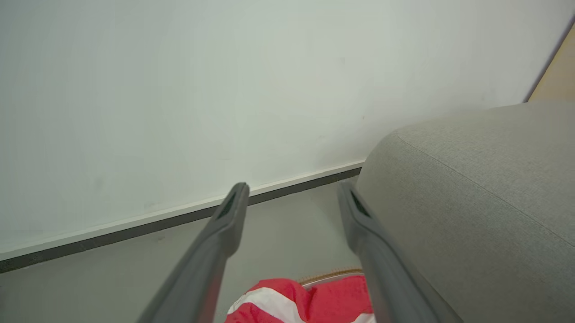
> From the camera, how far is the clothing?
That's 374 mm.
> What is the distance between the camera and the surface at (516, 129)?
Roughly 448 mm.
